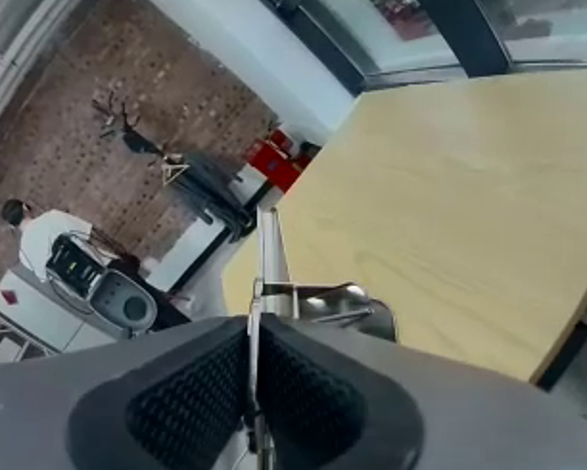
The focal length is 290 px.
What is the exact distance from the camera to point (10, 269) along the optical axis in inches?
77.62

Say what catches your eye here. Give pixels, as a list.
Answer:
- thin metal sheet (261,256)

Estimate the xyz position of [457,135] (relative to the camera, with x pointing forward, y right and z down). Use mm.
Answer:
(402, 255, -142)

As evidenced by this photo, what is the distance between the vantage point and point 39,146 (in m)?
2.106

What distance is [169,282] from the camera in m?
3.043

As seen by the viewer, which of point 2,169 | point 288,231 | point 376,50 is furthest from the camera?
point 2,169

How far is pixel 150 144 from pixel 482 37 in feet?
7.634

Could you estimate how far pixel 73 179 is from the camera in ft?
7.728

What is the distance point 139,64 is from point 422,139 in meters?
2.688

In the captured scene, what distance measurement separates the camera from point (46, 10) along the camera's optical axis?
1.336m

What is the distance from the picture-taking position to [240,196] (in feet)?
8.903

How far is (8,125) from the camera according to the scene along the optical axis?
6.263 feet

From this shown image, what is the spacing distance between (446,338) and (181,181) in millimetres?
2498

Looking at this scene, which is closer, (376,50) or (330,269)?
(330,269)

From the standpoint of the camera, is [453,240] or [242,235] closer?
[453,240]

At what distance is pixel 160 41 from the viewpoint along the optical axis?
6.822 ft

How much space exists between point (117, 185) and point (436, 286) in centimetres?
294.7

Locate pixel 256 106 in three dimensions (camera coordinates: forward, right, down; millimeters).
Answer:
(2608, -350, -1244)
